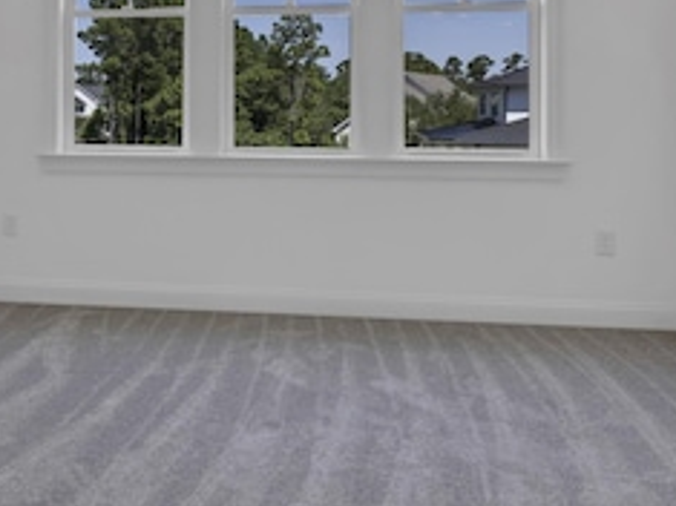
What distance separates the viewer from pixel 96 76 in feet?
13.3

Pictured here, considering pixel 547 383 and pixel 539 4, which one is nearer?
pixel 547 383

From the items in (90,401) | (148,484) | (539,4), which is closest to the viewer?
(148,484)

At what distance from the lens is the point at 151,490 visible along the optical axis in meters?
2.23

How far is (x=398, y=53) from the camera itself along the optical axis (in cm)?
394

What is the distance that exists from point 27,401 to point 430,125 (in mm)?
2355

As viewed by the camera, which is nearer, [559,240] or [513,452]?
[513,452]

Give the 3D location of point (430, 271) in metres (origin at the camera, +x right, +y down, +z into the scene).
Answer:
(0.44, 0.06, 4.06)

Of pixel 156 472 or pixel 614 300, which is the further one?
pixel 614 300

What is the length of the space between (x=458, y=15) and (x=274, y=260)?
5.23ft

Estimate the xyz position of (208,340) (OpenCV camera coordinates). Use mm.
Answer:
(-611, 382, 3593)

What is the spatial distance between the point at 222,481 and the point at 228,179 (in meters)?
2.01

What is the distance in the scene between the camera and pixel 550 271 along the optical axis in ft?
13.3

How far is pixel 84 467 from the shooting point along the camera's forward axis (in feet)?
7.63

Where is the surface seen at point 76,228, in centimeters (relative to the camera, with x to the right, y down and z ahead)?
(-143, -14, 406)

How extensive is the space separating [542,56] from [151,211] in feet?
7.14

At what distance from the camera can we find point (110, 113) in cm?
407

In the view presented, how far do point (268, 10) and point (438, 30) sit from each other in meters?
0.90

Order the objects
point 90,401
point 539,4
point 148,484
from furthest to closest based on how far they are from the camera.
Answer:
point 539,4
point 90,401
point 148,484

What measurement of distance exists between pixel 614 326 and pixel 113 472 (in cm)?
266

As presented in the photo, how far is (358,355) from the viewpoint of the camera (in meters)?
3.51

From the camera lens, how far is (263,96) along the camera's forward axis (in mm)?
4043

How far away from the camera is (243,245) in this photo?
4.06 metres
